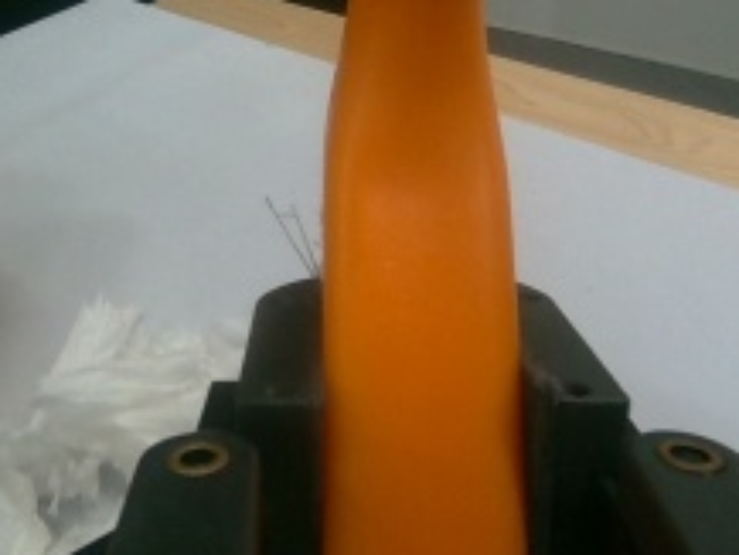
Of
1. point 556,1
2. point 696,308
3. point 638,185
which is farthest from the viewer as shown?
point 556,1

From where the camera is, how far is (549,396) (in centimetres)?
7.6

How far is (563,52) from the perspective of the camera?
5.854 ft

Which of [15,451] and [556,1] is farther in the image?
[556,1]

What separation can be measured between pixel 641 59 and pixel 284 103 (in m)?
1.476

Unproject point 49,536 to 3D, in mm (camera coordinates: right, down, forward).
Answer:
(-97, 79, 218)

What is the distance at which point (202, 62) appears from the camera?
0.484 meters

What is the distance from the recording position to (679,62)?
65.09 inches

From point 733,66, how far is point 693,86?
0.285 feet

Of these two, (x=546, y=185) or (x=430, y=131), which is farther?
(x=546, y=185)

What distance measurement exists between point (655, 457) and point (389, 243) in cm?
3.6

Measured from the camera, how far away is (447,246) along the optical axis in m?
0.085

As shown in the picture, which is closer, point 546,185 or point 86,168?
point 546,185

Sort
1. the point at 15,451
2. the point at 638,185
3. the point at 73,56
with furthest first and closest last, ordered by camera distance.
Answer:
the point at 73,56
the point at 638,185
the point at 15,451

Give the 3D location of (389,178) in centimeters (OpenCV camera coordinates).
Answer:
(0.2, -1.2, 8.9)

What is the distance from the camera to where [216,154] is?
39.7cm

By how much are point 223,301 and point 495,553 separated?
0.808ft

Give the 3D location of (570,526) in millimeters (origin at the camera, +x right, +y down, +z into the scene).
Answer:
(21, 26, 77)

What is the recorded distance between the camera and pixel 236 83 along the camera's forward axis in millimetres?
460

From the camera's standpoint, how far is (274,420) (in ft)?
0.246

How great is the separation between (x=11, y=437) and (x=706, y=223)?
287 millimetres

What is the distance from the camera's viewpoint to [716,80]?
162.3 cm

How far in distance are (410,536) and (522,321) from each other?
3.1 cm
